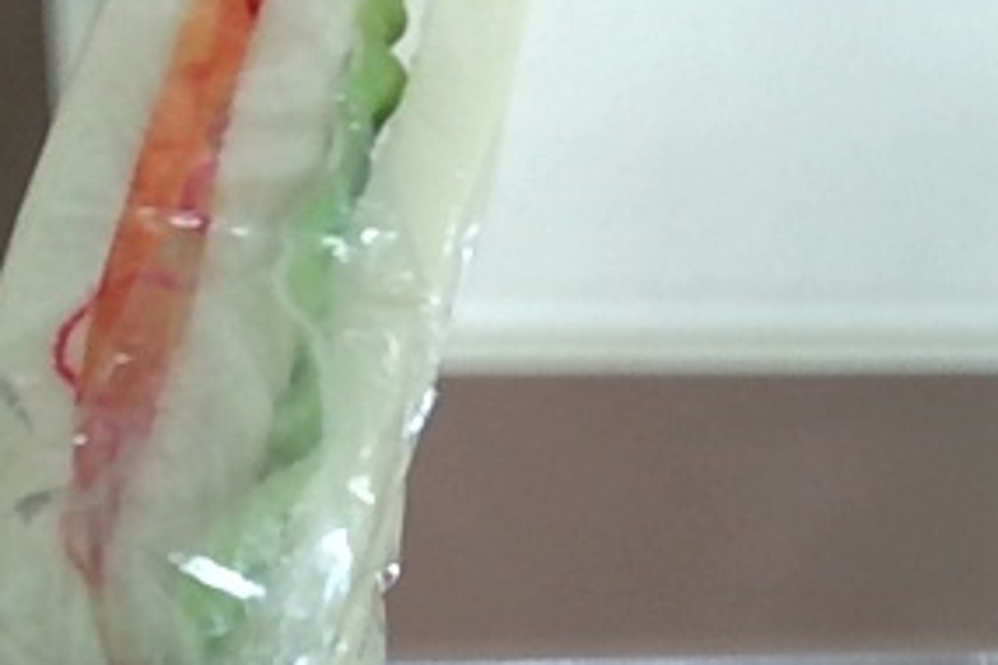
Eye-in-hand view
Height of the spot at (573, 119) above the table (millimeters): 0
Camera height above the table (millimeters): 316
